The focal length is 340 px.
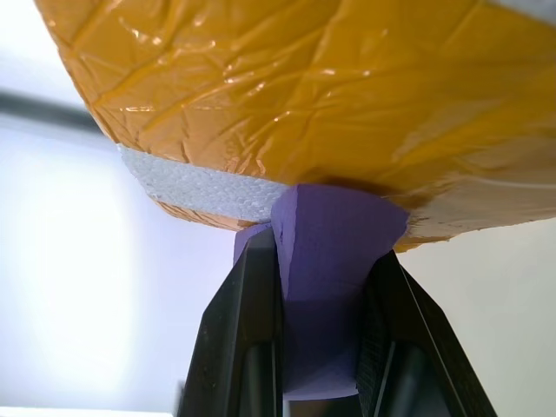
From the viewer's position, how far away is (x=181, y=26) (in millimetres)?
46

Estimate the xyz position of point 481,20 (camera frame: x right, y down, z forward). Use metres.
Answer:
(0.023, -0.022, 0.039)

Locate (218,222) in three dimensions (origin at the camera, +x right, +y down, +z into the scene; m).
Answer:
(-0.021, 0.004, 0.116)

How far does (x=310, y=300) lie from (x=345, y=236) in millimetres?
14

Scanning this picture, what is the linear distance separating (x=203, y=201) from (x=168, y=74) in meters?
0.044

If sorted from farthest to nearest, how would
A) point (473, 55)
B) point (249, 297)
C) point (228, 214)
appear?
point (228, 214) > point (249, 297) > point (473, 55)

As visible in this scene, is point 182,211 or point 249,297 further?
point 182,211

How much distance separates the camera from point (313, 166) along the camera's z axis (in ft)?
0.203

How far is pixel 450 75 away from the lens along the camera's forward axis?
45 millimetres

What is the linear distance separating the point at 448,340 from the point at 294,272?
0.031 m

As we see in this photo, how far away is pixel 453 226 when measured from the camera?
0.086 meters

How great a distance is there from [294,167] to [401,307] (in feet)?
0.109

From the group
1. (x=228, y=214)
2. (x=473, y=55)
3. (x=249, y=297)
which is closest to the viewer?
(x=473, y=55)

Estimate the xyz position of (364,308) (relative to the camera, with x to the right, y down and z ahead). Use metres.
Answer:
(0.017, 0.020, 0.070)

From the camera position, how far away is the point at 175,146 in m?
0.067

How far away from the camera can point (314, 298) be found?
2.60 inches

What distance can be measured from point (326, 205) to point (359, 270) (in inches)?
0.61

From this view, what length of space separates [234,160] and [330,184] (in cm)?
1.9

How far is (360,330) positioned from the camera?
7.2 cm

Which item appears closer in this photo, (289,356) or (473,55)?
(473,55)

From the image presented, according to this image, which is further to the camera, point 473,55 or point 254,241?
point 254,241

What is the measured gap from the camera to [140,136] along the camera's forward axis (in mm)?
67

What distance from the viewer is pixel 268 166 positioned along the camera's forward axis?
6.5cm
